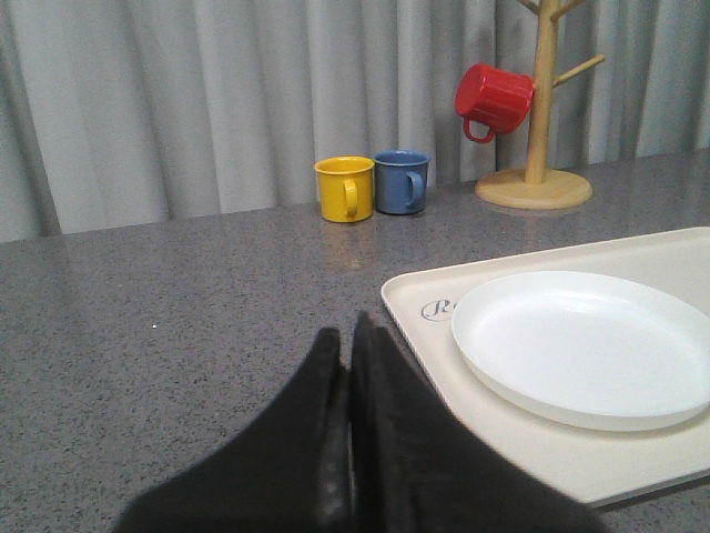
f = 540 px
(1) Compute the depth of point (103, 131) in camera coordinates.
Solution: Its depth is about 67.2 cm.
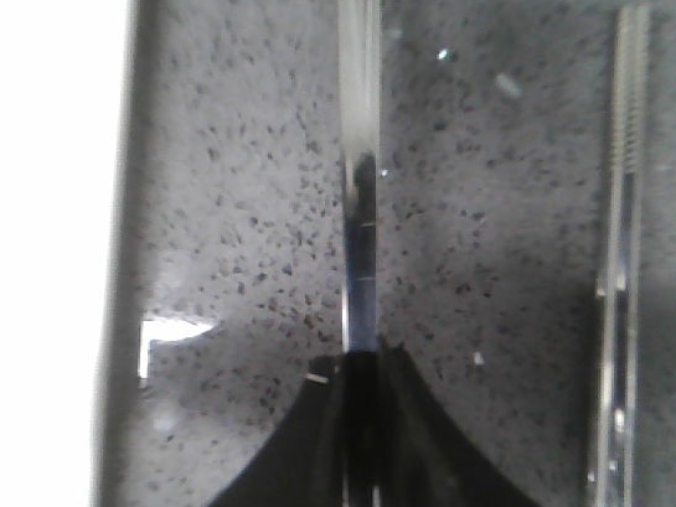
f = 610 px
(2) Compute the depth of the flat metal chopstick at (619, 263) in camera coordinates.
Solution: Its depth is about 15.3 cm.
